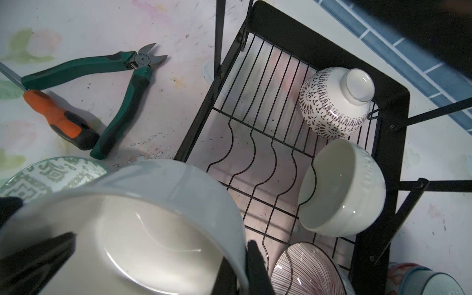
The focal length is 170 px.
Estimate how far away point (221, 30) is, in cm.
12.3
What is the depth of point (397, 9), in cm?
32.6
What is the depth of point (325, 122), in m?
0.246
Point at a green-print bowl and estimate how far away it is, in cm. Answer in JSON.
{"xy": [59, 173], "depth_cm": 18.4}
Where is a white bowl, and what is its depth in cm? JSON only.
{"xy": [345, 206], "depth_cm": 15.3}
